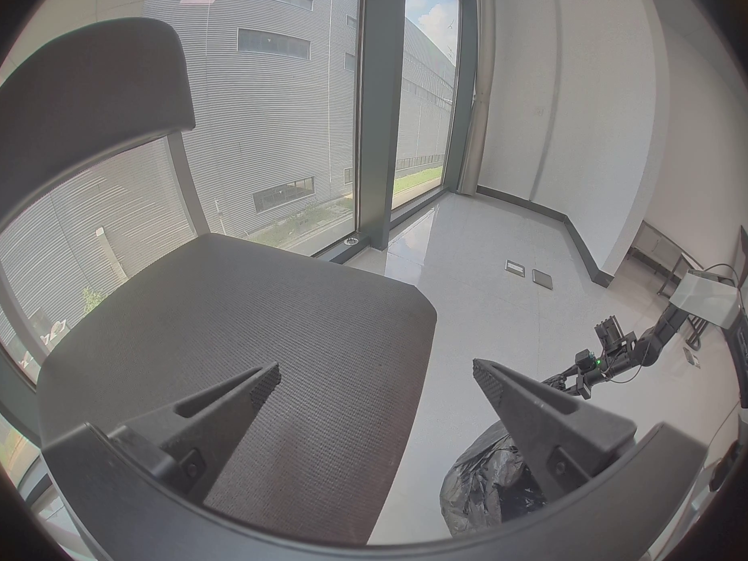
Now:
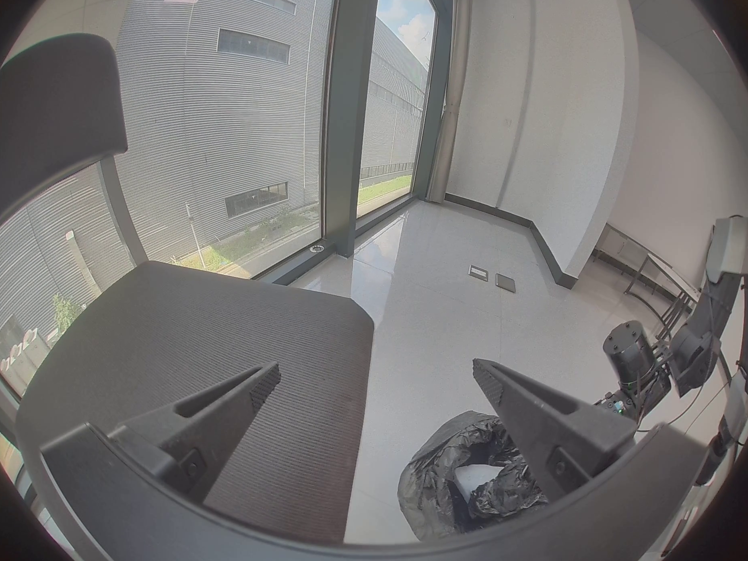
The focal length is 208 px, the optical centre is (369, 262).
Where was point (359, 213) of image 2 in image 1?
[393, 205]
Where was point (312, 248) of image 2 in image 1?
[346, 241]
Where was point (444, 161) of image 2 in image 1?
[475, 152]
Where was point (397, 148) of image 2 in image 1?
[428, 139]
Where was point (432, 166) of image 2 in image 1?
[464, 157]
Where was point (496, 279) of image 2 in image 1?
[533, 274]
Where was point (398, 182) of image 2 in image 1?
[425, 175]
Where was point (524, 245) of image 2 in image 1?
[560, 240]
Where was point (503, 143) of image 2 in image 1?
[535, 133]
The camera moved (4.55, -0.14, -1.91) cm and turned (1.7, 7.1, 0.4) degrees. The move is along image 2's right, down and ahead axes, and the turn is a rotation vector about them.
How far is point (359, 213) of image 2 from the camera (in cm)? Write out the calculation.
Same point in image 1: (393, 205)
Lens distortion: small
With the camera's turn undone = (393, 205) rotated by (-1.7, -7.1, -0.4) degrees = (367, 212)
Disparity in x = 367 - 359 = 8 px, too small to triangulate
Estimated depth ≈ 139.7 cm
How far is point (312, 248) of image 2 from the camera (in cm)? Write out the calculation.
Same point in image 1: (346, 241)
Lens distortion: small
With the camera's turn undone = (346, 241) rotated by (-1.7, -7.1, -0.4) degrees = (319, 247)
Disparity in x = 319 - 312 = 7 px, too small to triangulate
Estimated depth ≈ 100.4 cm
